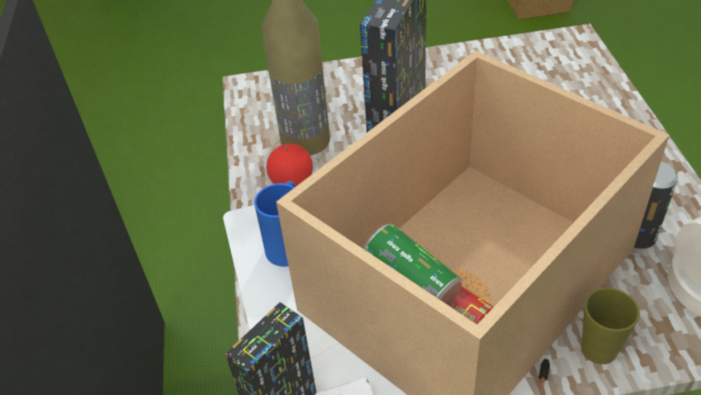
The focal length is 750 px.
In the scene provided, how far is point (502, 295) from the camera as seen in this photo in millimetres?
1050

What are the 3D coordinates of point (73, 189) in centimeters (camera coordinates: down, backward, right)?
(-1.5, -137.0, -50.9)

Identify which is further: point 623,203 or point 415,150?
point 415,150

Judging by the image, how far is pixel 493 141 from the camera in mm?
1160

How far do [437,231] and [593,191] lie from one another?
234 mm

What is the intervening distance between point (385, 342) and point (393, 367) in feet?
0.148

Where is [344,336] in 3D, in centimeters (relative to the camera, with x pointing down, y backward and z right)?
(18.4, -98.9, -0.8)

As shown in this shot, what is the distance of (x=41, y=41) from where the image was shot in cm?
131.7

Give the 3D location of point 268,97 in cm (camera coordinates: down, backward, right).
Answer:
(-18.8, -141.0, -15.4)

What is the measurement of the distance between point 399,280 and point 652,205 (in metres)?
0.435

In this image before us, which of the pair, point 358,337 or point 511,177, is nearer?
point 358,337

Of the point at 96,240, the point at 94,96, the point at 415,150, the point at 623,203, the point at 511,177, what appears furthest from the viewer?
the point at 94,96

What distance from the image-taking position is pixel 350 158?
95.5cm

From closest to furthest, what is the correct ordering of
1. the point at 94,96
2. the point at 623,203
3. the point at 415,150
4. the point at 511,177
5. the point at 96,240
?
the point at 623,203, the point at 415,150, the point at 511,177, the point at 96,240, the point at 94,96

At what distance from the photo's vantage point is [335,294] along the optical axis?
3.061 feet

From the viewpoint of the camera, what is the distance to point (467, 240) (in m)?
1.125

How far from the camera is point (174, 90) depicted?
2716 millimetres

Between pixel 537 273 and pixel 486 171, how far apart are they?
430mm

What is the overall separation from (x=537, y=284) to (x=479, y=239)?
316 millimetres

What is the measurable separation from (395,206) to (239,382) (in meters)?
0.388

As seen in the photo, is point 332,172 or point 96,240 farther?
point 96,240

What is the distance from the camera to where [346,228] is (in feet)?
3.377

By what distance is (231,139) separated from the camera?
4.365ft
